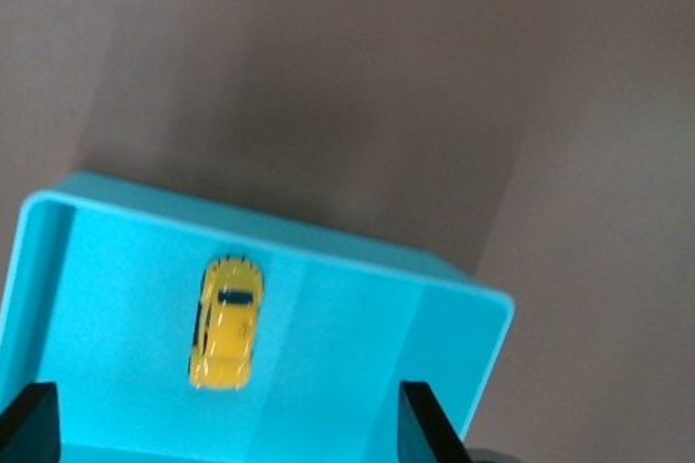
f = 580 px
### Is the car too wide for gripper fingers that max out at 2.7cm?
Yes

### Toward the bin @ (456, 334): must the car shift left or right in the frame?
right

